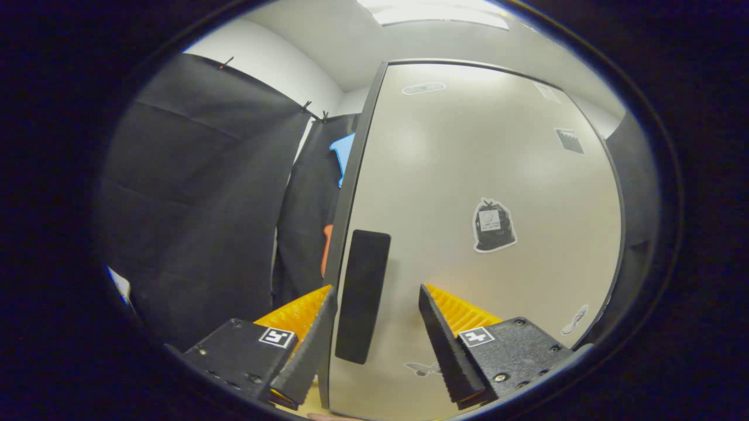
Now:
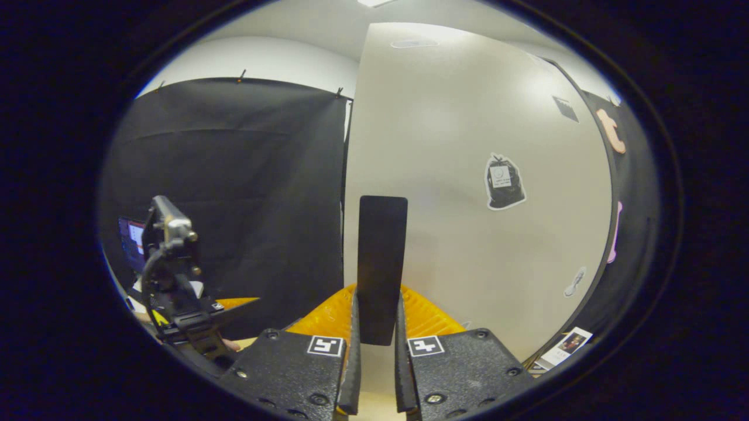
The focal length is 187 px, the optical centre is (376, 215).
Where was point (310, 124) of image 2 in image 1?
[264, 133]
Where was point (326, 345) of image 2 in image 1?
on the gripper
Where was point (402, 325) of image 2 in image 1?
on the gripper
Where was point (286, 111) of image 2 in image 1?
[246, 112]
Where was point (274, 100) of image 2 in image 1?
[240, 98]
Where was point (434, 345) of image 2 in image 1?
on the gripper
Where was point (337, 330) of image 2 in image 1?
on the gripper
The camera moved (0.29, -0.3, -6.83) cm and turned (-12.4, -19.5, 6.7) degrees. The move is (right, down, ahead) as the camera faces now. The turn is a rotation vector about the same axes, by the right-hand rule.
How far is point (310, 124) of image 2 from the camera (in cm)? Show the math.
Same point in image 1: (264, 133)
Lens distortion: too large to triangulate
Depth by eye ≈ 58.7 cm
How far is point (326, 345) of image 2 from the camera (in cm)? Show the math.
Same point in image 1: it moves with the camera, so can't triangulate
Depth by eye ≈ 5.8 cm
